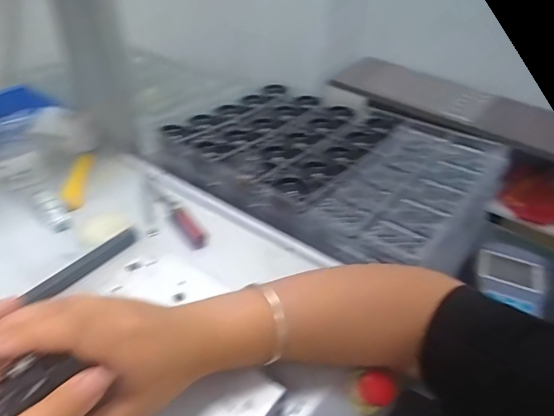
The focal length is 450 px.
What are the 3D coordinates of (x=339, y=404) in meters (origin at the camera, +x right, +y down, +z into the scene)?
(0.052, 0.164, 0.374)

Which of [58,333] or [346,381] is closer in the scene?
[58,333]

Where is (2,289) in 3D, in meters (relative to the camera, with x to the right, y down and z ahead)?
(-0.251, 0.074, 0.412)

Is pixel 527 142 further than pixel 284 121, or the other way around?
pixel 527 142

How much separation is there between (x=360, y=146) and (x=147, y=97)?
0.669 meters

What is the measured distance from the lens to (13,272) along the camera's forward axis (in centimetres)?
43.3

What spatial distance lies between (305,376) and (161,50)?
85.2cm

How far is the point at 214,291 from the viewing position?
422 mm

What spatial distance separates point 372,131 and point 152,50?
0.616m

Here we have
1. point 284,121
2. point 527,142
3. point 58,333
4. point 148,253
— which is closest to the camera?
point 58,333

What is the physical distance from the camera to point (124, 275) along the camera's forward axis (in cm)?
40.8

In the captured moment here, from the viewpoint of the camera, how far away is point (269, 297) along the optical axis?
1.160 ft

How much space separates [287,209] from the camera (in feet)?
1.721

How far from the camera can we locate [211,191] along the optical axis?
1.881 ft

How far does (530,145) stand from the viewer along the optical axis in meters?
1.077

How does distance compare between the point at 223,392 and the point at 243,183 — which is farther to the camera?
the point at 243,183

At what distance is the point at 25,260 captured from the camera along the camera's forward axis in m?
0.447

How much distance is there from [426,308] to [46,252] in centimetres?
37.2

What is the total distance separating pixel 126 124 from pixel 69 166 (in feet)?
0.324

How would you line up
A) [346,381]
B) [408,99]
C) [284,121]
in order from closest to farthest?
[346,381] → [284,121] → [408,99]

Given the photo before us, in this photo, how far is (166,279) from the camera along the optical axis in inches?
16.11

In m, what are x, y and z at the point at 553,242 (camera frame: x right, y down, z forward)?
(0.752, 0.093, 1.223)

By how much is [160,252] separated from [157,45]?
0.722 metres
